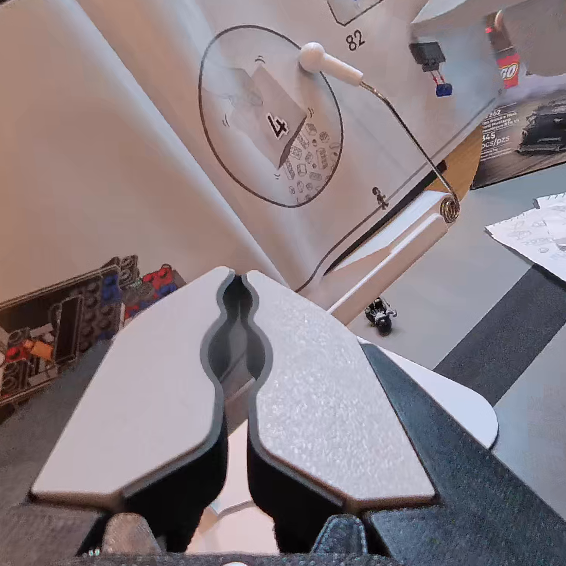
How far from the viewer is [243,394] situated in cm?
13.9

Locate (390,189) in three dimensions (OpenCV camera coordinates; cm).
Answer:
(4.6, -4.0, 19.2)

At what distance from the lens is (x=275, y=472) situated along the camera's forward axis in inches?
2.61

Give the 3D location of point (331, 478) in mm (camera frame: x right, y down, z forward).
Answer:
(7, 32, 65)

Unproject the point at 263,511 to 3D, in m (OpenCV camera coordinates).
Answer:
(-0.004, 0.042, 0.073)

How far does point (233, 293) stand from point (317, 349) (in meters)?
0.034

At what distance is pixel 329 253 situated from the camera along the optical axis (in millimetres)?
174

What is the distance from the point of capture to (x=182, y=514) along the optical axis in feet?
0.226

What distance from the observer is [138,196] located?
0.404ft

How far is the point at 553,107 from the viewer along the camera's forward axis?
43.8cm

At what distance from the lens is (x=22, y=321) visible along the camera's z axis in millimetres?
108

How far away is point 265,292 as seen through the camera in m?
0.112

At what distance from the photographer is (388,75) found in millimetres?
191

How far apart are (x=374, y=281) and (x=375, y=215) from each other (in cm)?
3.0
